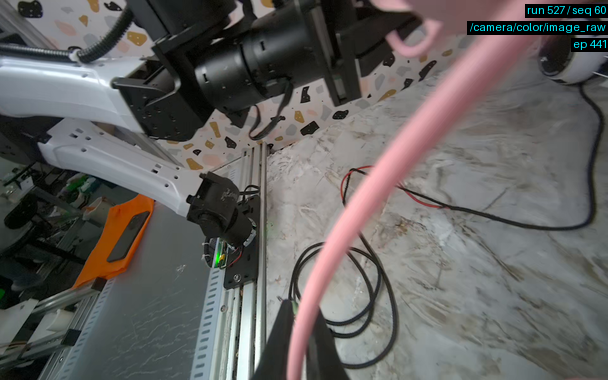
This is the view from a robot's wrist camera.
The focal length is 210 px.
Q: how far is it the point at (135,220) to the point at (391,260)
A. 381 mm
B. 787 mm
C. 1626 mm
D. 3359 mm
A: B. 787 mm
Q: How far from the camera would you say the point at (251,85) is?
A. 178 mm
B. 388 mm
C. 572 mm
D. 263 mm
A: A. 178 mm
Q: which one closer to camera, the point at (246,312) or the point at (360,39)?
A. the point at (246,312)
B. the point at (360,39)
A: B. the point at (360,39)
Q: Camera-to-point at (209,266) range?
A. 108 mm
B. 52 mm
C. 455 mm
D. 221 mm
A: C. 455 mm
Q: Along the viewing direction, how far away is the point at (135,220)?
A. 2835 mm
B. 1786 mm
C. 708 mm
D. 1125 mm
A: C. 708 mm
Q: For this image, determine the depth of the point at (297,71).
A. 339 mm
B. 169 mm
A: B. 169 mm
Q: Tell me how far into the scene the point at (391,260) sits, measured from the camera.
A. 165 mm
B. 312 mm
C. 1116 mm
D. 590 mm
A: B. 312 mm
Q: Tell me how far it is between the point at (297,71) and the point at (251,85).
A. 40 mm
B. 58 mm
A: A. 40 mm
